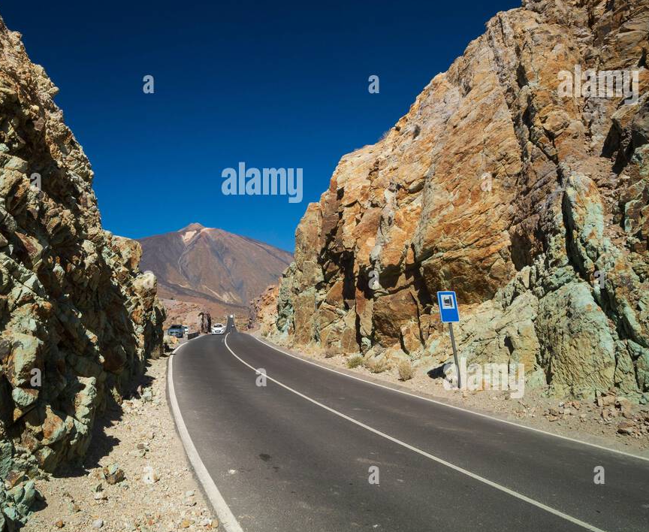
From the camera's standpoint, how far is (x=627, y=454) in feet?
29.8

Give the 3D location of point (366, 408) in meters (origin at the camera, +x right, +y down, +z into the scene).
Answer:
(1.02, 3.77, 12.48)

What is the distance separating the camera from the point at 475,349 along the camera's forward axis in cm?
1574

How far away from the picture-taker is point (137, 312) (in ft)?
60.7

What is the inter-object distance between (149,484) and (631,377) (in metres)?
10.5

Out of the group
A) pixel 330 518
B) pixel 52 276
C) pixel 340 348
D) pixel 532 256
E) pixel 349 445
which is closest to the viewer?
pixel 330 518

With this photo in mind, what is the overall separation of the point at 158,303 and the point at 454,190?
1902cm

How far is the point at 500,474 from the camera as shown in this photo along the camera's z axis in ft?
25.2

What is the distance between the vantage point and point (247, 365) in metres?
21.8

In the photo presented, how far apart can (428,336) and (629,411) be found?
922 cm

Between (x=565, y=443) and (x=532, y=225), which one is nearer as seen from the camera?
(x=565, y=443)

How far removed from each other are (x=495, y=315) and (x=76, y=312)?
13.9 meters

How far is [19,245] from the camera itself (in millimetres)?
6593

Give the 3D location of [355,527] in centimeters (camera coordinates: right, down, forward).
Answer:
(30, 300, 550)

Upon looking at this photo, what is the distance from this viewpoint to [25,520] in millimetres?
4516

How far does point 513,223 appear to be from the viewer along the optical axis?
17825mm

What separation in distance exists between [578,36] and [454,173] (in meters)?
7.38

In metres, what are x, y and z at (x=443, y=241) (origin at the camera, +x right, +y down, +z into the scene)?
(4.88, -1.17, 19.21)

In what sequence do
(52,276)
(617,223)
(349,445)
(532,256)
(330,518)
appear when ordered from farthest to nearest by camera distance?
(532,256), (617,223), (349,445), (52,276), (330,518)

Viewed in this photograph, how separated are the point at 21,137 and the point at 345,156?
28908 millimetres

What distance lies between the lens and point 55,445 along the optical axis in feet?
18.4

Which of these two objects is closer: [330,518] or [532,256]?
[330,518]

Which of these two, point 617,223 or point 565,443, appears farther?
point 617,223
